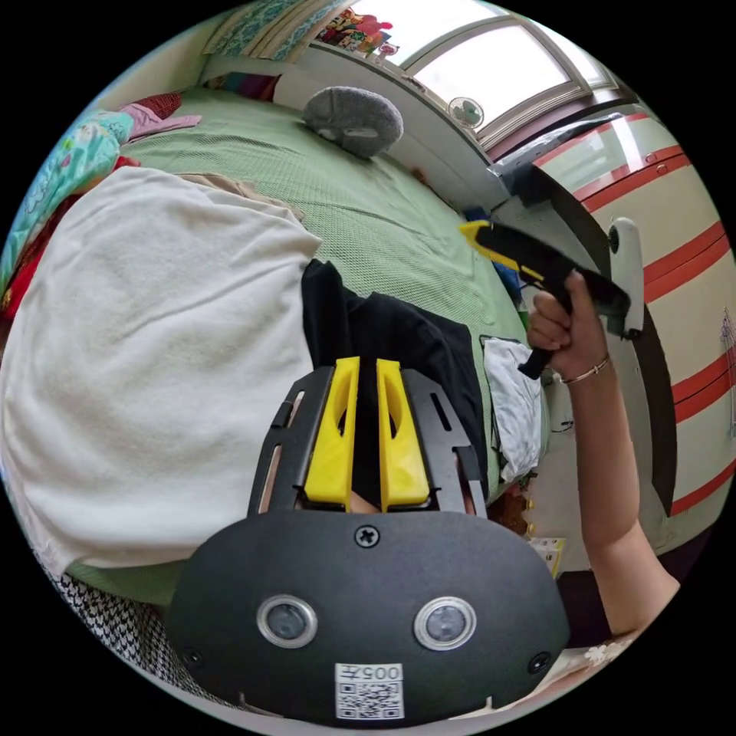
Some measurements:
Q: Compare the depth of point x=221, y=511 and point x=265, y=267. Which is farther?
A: Point x=265, y=267.
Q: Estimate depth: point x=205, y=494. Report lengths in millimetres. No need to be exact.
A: 96mm.
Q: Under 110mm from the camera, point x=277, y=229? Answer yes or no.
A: No.
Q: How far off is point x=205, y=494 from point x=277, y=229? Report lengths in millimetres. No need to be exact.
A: 236mm.
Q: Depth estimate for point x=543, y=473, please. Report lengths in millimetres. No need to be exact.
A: 1000mm.
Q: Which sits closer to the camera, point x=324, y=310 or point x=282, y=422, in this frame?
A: Point x=282, y=422.
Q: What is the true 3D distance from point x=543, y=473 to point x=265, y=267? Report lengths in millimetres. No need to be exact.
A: 1601mm.
